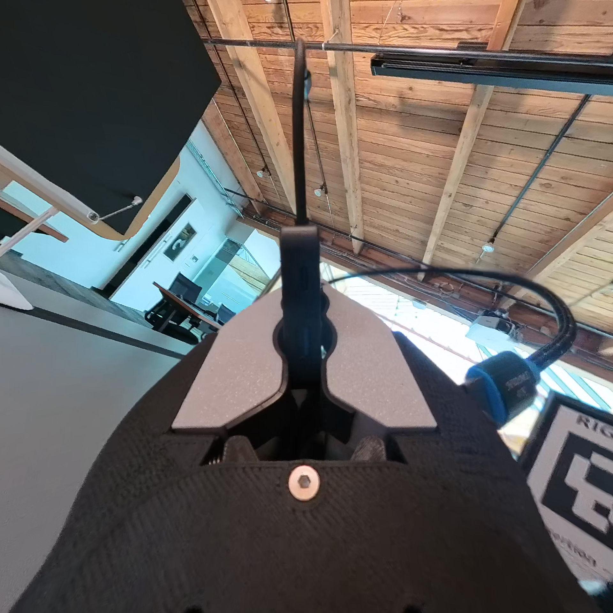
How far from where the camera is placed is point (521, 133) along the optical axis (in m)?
2.169

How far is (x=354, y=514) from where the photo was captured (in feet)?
0.149

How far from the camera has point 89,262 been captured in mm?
4129

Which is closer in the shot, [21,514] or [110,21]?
[21,514]

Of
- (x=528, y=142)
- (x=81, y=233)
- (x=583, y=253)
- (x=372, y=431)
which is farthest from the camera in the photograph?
(x=81, y=233)

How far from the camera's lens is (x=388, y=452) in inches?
2.43

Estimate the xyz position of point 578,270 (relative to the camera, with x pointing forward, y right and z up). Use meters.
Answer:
(2.956, 3.132, 0.409)

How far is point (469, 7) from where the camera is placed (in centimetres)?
175.0

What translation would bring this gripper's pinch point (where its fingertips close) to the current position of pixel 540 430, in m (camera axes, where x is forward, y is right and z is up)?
(0.370, 0.468, -0.258)

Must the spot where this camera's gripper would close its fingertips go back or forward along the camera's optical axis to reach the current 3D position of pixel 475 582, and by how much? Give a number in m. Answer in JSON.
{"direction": "back", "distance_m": 0.105}

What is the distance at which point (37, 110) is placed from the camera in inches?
12.92

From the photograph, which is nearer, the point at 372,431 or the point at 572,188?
the point at 372,431

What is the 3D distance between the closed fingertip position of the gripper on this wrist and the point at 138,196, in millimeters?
473

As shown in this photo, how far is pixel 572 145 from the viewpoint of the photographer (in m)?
2.050

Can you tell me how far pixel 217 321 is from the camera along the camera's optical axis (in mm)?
3154

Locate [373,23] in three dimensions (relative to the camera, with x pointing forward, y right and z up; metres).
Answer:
(2.117, 0.553, 2.330)

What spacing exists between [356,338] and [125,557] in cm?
7.4

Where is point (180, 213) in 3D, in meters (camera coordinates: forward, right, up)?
(4.888, -2.394, 1.769)

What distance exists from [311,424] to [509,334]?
416.3 centimetres

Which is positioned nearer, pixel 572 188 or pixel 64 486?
pixel 64 486

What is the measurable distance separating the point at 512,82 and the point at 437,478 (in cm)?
246.6

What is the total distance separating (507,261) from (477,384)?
425.2 cm

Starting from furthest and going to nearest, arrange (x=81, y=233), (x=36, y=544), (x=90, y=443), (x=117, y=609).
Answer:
(x=81, y=233) → (x=90, y=443) → (x=36, y=544) → (x=117, y=609)

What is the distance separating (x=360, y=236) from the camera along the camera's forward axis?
15.597 feet

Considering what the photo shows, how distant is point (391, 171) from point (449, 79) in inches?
59.97

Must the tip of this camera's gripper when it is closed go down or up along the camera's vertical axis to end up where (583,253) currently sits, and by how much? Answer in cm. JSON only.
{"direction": "up", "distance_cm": 56.3}

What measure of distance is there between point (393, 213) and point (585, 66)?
2461 mm
